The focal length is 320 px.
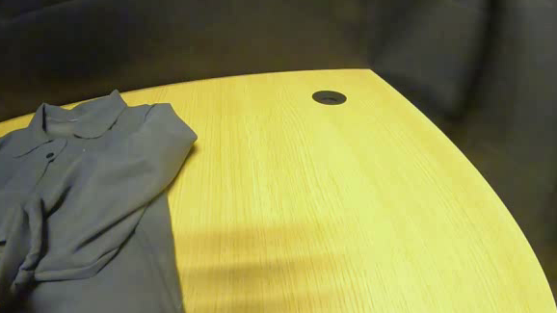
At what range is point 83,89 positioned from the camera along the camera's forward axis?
0.53 meters

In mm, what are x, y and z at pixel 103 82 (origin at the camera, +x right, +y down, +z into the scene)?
(-334, -180, 529)

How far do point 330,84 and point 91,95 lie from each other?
1.573ft

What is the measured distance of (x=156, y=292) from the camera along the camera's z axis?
210mm

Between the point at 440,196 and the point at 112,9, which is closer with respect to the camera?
the point at 440,196

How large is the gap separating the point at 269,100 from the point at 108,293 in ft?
1.33

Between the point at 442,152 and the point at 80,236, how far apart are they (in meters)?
0.46

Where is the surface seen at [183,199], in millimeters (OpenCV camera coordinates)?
(-98, 51, 308)

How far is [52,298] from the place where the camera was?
0.19 metres

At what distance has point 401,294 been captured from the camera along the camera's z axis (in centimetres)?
21.7

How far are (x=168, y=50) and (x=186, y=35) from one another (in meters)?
0.05

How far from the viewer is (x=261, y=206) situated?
30.0cm

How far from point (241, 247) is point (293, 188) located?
0.10 m

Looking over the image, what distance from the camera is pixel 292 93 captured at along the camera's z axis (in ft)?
1.75

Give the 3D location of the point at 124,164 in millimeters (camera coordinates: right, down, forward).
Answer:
(-155, 7, 287)

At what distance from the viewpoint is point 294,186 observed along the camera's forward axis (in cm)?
32.7

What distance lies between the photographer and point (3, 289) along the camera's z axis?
0.16 m

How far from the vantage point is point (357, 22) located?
1.795ft

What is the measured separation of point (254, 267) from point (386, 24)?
574 millimetres

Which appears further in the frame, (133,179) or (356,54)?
(356,54)

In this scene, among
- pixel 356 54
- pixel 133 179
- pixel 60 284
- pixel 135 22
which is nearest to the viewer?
pixel 60 284

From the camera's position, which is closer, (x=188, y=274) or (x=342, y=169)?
(x=188, y=274)

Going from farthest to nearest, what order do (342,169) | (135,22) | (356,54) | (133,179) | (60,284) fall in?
(356,54) > (135,22) > (342,169) > (133,179) > (60,284)
